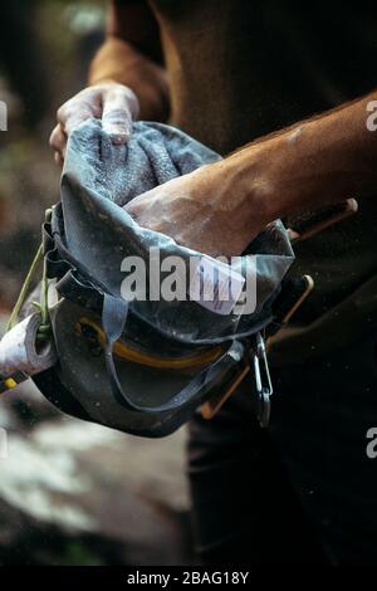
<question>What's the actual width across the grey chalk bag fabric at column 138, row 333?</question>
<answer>Around 21.6 cm</answer>
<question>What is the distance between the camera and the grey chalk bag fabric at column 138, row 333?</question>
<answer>Around 112.7 cm</answer>
